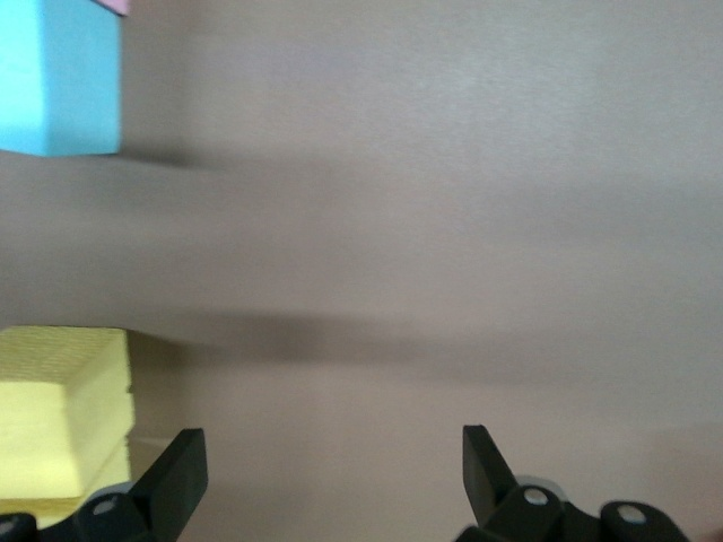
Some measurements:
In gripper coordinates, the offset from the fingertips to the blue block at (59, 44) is 0.10 m left, 0.14 m up and 0.01 m forward.
